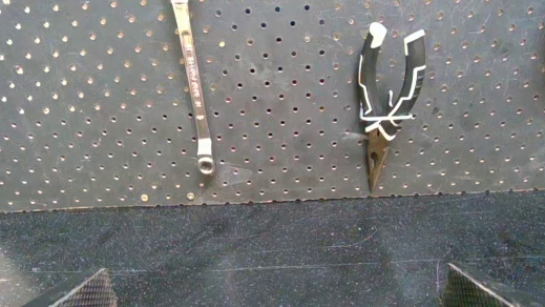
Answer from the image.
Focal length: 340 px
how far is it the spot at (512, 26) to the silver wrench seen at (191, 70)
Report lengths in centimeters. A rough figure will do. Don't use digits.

Twenty-nine centimetres.

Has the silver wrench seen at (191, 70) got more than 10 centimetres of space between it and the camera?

Yes.

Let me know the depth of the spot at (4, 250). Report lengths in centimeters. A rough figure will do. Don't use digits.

Thirty-three centimetres.

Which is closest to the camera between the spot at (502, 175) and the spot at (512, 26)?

The spot at (512, 26).

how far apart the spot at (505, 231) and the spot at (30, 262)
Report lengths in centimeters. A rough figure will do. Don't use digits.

Forty-six centimetres.

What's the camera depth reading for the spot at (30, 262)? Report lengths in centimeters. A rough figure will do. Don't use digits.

Thirty-two centimetres.

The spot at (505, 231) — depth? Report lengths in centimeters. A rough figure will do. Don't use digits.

Thirty-three centimetres.

